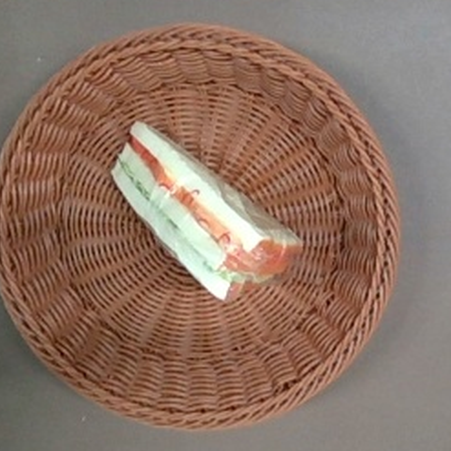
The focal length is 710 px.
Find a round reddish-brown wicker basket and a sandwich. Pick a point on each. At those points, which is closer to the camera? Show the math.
Round reddish-brown wicker basket: at (61, 289), depth ≈ 54.9 cm
Sandwich: at (205, 216), depth ≈ 45.7 cm
Compare the depths: 45.7 < 54.9
Closer to the camera: sandwich
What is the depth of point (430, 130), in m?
0.555
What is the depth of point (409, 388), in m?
0.593
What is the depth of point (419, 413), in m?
0.598
